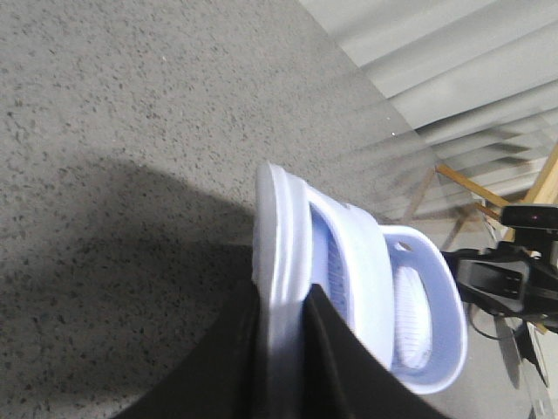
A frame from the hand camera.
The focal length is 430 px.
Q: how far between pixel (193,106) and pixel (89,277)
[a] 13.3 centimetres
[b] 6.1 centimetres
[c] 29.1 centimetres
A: [a]
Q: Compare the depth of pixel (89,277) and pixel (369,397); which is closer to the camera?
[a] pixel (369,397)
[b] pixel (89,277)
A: [a]
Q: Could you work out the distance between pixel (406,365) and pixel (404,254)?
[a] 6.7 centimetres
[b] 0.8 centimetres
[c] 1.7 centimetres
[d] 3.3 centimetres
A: [a]
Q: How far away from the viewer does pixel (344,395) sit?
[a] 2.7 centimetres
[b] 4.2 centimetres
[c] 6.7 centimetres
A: [c]
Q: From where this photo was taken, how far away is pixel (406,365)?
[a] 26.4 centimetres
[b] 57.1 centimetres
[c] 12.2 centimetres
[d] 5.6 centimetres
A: [a]
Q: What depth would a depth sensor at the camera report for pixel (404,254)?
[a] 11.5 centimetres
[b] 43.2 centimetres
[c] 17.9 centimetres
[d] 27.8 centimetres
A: [d]
